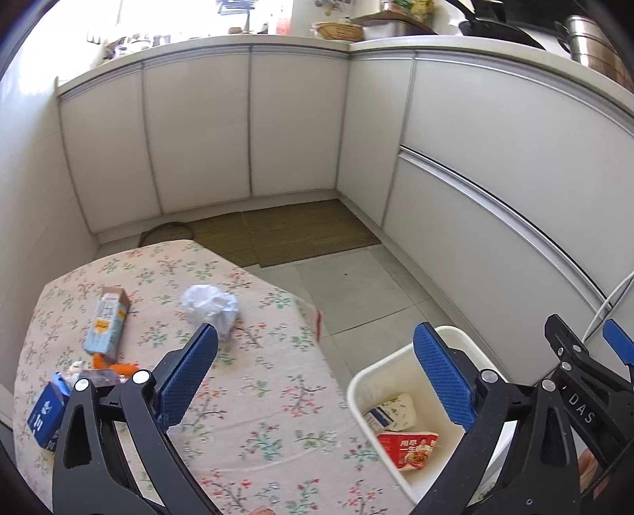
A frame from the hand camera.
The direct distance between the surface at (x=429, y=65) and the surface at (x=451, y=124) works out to 0.191 m.
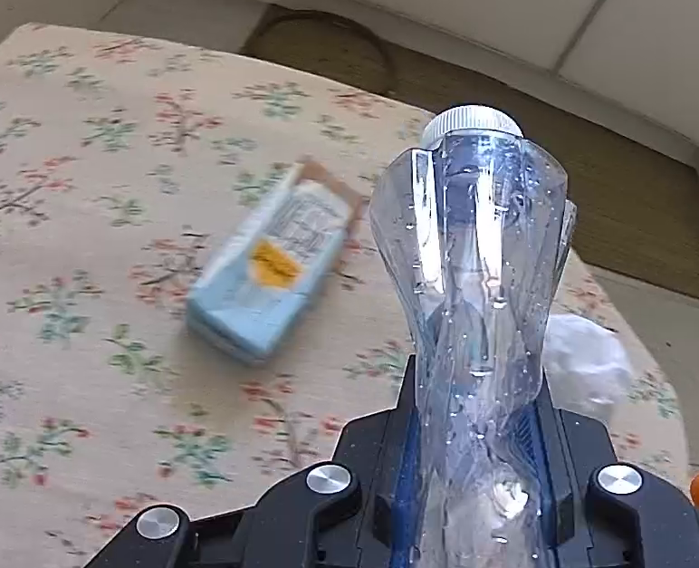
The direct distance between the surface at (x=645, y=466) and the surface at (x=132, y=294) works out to 0.332 m.
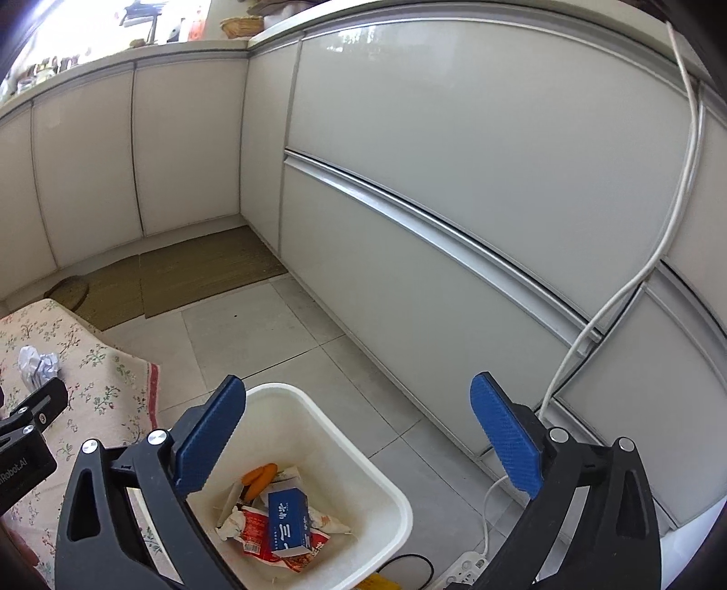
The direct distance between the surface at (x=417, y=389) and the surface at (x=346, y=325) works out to 0.215 m.
